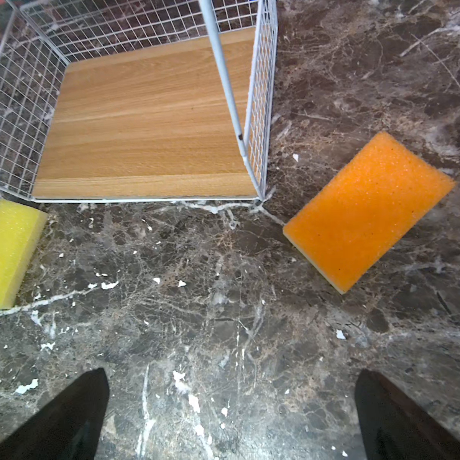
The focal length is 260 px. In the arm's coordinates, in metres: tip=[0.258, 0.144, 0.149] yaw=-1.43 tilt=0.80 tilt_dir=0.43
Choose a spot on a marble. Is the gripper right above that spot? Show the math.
Marble: pixel (223, 279)
Spot straight below the gripper: (272, 348)
Error right in the image ≈ -0.043 m
Error up in the image ≈ 0.058 m
Image right, in the arm's axes = (cos(yaw), sin(yaw)) = (cos(-1.43), sin(-1.43)) = (0.140, -0.990)
Image up, in the arm's axes = (-sin(yaw), cos(yaw)) = (0.990, 0.140)
Move = error right × image right + error up × image up = -0.043 × (0.140, -0.990) + 0.058 × (0.990, 0.140) = (0.051, 0.051) m
Target = tip + move = (0.258, 0.144) + (0.051, 0.051) = (0.309, 0.195) m
Distance to move = √(0.051² + 0.051²) = 0.072 m
Lined up (within 0.02 m)? 0.072 ≥ 0.02, so no
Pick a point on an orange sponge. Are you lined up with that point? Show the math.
Orange sponge: pixel (367, 211)
Spot straight below the gripper: (272, 348)
Error right in the image ≈ 0.086 m
Error up in the image ≈ 0.101 m
Image right, in the arm's axes = (cos(yaw), sin(yaw)) = (cos(-1.43), sin(-1.43)) = (0.140, -0.990)
Image up, in the arm's axes = (-sin(yaw), cos(yaw)) = (0.990, 0.140)
Move = error right × image right + error up × image up = 0.086 × (0.140, -0.990) + 0.101 × (0.990, 0.140) = (0.112, -0.071) m
Target = tip + move = (0.258, 0.144) + (0.112, -0.071) = (0.370, 0.073) m
Distance to move = √(0.112² + (-0.071)²) = 0.133 m
Lined up (within 0.02 m)? 0.133 ≥ 0.02, so no
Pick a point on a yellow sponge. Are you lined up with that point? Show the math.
Yellow sponge: pixel (1, 255)
Spot straight below the gripper: (272, 348)
Error right in the image ≈ -0.312 m
Error up in the image ≈ 0.095 m
Image right, in the arm's axes = (cos(yaw), sin(yaw)) = (cos(-1.43), sin(-1.43)) = (0.140, -0.990)
Image up, in the arm's axes = (-sin(yaw), cos(yaw)) = (0.990, 0.140)
Move = error right × image right + error up × image up = -0.312 × (0.140, -0.990) + 0.095 × (0.990, 0.140) = (0.050, 0.322) m
Target = tip + move = (0.258, 0.144) + (0.050, 0.322) = (0.308, 0.466) m
Distance to move = √(0.050² + 0.322²) = 0.326 m
Lined up (within 0.02 m)? 0.326 ≥ 0.02, so no
